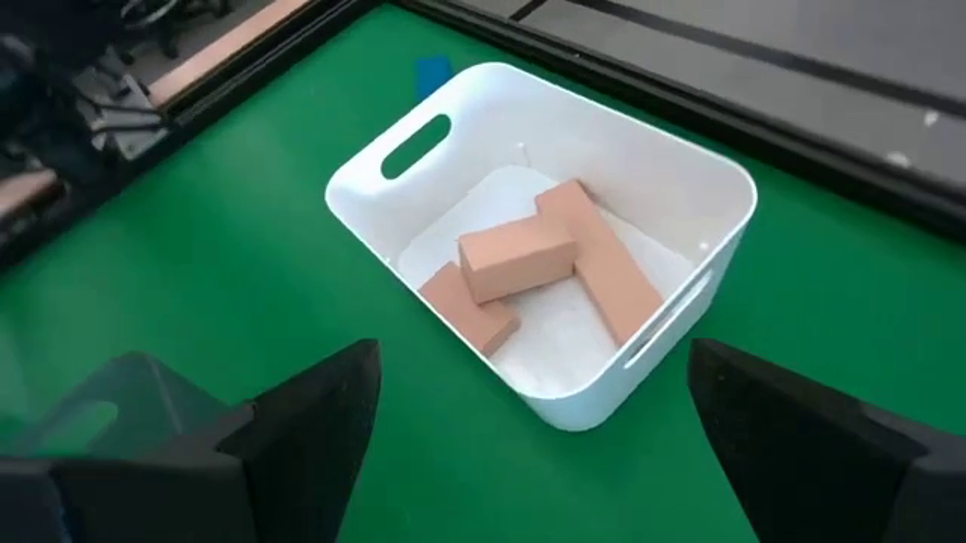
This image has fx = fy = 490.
**From the wrist camera's point of view, how high or low is the white bin seen at (535, 136) relative to the gripper's aim? (in millimeters) Tell me briefly.**
About 28 millimetres up.

**The white bin seen at (535, 136) sits on which side of the fingers, left or right? Tell me briefly.**
Going by the photo, right.

**Give the along-axis distance from the fingertip plane to the white bin seen at (535, 136). (in millimeters) Tell me briefly.**
The white bin seen at (535, 136): 237 millimetres.

